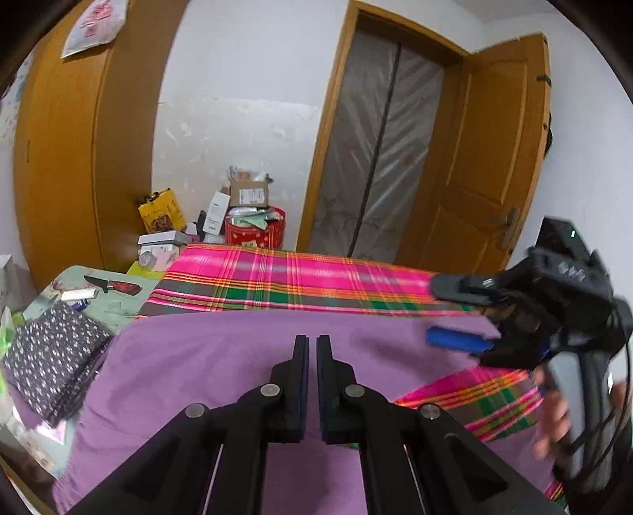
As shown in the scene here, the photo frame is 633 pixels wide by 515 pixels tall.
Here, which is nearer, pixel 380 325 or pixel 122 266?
pixel 380 325

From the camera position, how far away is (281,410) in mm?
73

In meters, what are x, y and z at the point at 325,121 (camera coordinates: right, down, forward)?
(0.061, -0.838, 1.106)

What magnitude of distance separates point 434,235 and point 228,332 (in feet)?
4.518

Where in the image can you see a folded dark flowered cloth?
[52,364]

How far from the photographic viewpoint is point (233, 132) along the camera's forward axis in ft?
3.549

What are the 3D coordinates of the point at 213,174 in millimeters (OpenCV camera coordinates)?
(-562, -581, 1187)

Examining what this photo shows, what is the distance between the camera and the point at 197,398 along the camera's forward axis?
23.5 cm

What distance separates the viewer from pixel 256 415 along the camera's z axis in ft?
0.218

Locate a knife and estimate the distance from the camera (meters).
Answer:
(115,284), 0.512 meters

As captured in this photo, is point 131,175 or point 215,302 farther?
point 131,175

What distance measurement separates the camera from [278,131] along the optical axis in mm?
1118

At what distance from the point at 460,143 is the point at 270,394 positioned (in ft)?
5.144

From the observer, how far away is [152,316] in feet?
1.036

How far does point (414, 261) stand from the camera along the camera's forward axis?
5.180 feet

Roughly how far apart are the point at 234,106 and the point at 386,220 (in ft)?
4.340

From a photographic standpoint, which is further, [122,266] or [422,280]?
[122,266]

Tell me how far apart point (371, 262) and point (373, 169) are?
1174 millimetres

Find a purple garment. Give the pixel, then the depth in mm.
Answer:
(222,356), 299 mm

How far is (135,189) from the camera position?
963 millimetres

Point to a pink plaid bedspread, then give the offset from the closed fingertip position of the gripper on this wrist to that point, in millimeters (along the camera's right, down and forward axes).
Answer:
[301, 277], offset (-27, -36, 390)
